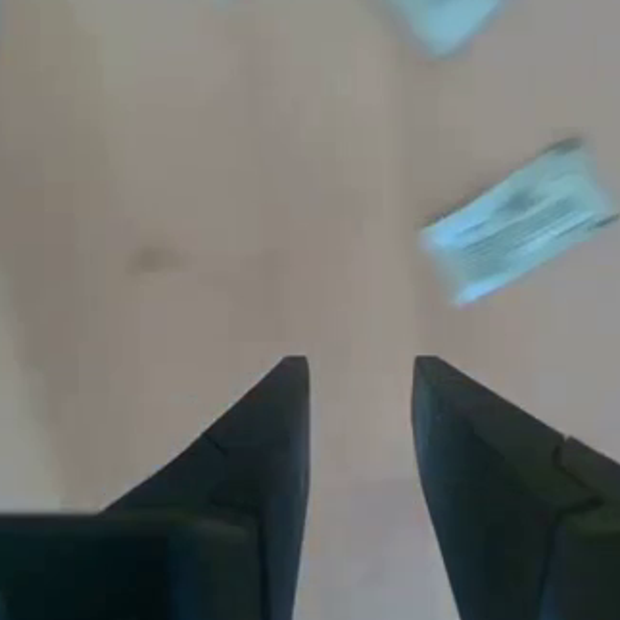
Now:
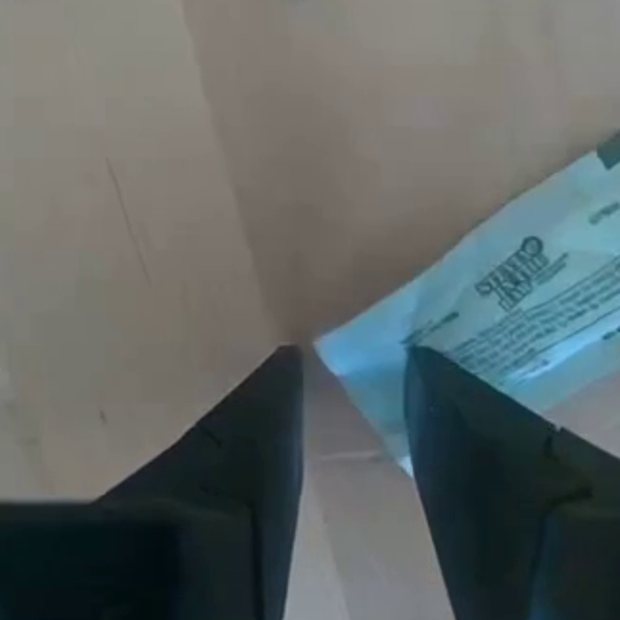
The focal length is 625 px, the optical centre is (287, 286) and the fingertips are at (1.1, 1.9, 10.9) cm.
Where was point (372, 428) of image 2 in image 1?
[438, 276]
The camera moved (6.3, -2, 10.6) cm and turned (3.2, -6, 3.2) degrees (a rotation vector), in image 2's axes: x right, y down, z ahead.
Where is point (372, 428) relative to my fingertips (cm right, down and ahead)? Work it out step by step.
Same point in image 1: (438, 276)
Lens distortion: small
With the camera's turn undone = (438, 276) rotated by (-3.2, 6, -3.2) degrees = (510, 301)
Parallax in x = 510 - 372 = 138 px
Pixels from centre = 510 - 287 = 223 px
Depth = (focal length * move right - pixels from centre * move ahead) / parallax = (625 * 6.3 - 223 * 10.6) / 138 = (3937.5 - 2363.8) / 138 = 1573.7 / 138 = 11.4 cm
Right of the camera = (x - centre x) * depth / focal length = (372 - 287) * 11.4 / 625 = 1.6 cm
Down from the camera = (y - centre y) * depth / focal length = (428 - 286) * 11.4 / 625 = 2.6 cm
From the fingertips = (right, down, depth) - fingertips = (1.6, 2.6, 11.4) - (1.1, 1.9, 10.9) = (0.5, 0.7, 0.5) cm
Between the fingers? yes
